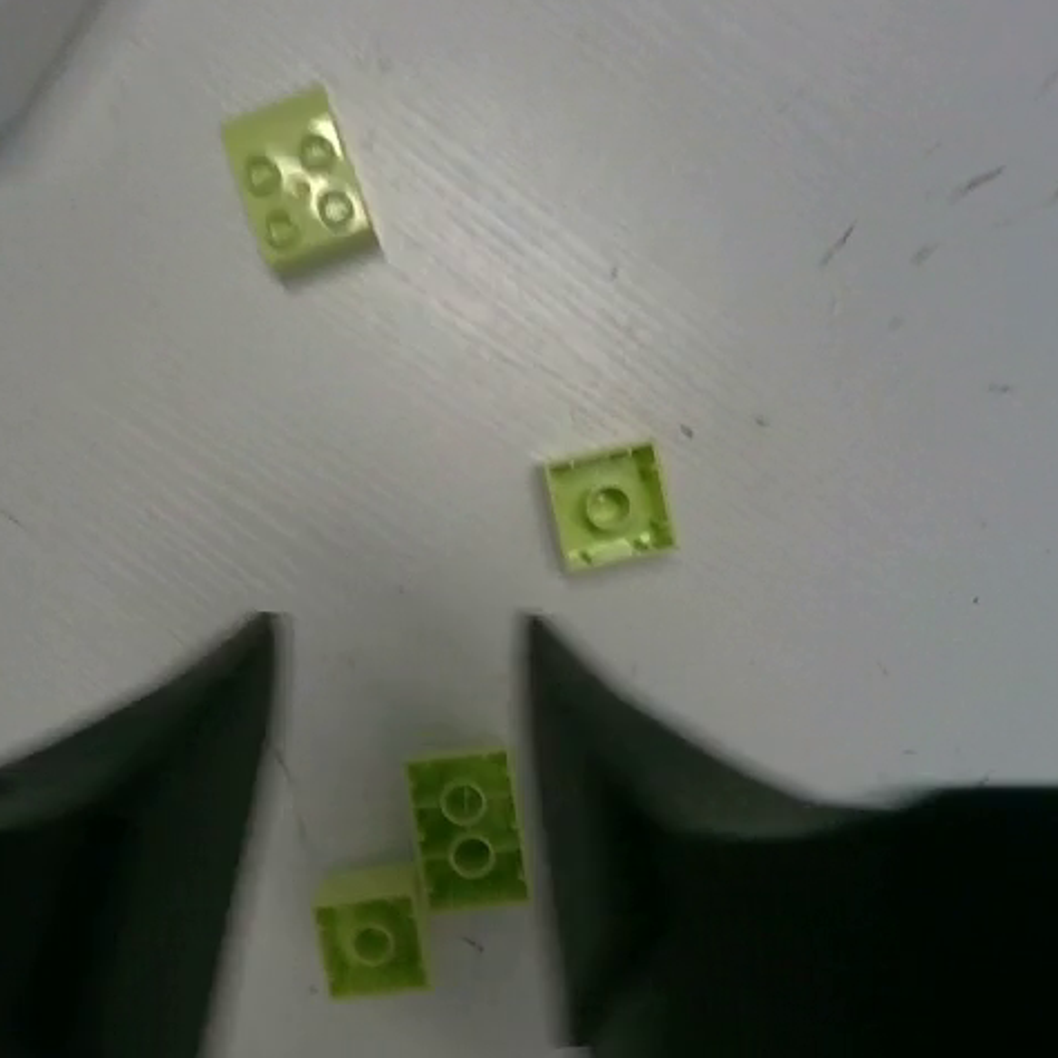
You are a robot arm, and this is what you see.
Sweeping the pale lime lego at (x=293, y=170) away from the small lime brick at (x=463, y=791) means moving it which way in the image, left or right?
left
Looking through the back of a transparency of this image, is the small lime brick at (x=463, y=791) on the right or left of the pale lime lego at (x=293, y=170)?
left
